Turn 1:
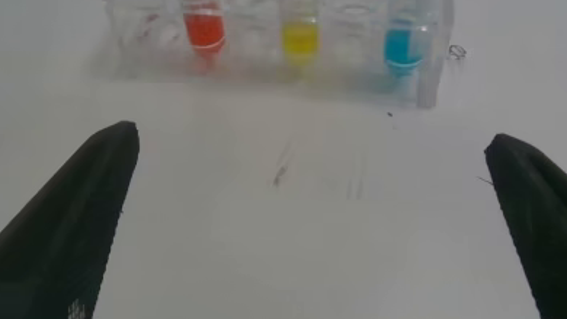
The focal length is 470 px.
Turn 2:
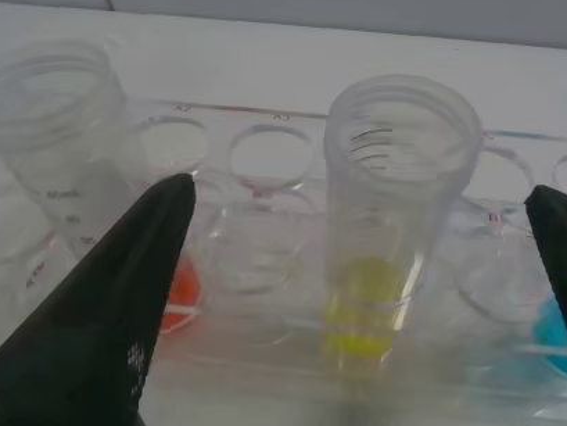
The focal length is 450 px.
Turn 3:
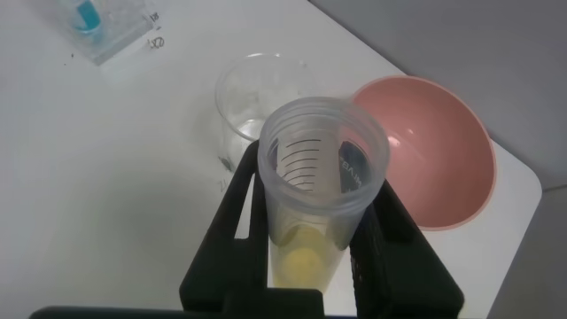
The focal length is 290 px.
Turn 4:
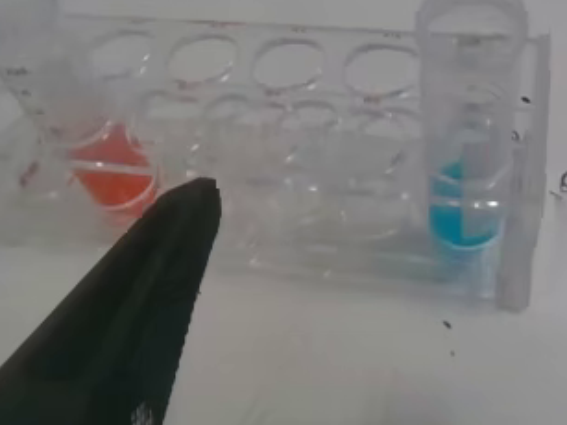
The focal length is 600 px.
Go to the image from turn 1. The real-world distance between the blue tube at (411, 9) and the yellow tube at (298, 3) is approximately 73 millimetres.
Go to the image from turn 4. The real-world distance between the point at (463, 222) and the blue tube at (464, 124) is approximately 44 millimetres.
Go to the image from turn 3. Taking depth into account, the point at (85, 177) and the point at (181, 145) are 94 millimetres apart.
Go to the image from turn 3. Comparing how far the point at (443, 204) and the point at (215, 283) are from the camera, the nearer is the point at (215, 283).
